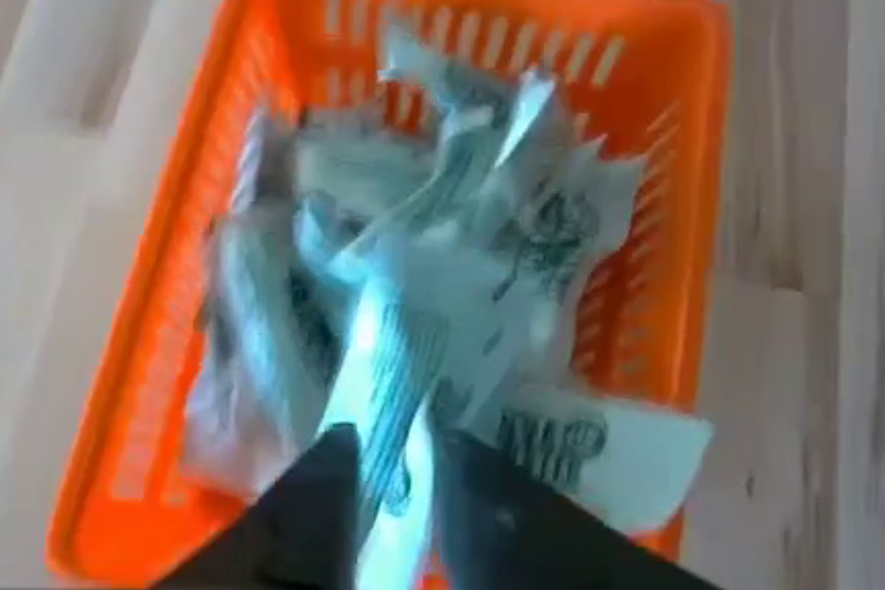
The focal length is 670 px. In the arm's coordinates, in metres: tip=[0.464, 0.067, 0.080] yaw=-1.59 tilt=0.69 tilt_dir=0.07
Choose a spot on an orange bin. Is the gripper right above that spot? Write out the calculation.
Orange bin: at (631, 42)
Going straight down, the gripper lands at: (405, 512)
Error right in the picture ≈ 0.056 m
Error up in the picture ≈ 0.100 m
Picture right, in the arm's axes = (cos(yaw), sin(yaw)) = (cos(-1.59), sin(-1.59)) = (-0.019, -1.000)
Picture up, in the arm's axes = (-sin(yaw), cos(yaw)) = (1.000, -0.019)
Move = error right × picture right + error up × picture up = 0.056 × (-0.019, -1.000) + 0.100 × (1.000, -0.019) = (0.099, -0.058) m
Goal = tip + move = (0.464, 0.067) + (0.099, -0.058) = (0.563, 0.009) m
Distance to move = √(0.099² + (-0.058)²) = 0.115 m
Lined up (within 0.02 m)? 0.115 ≥ 0.02, so no
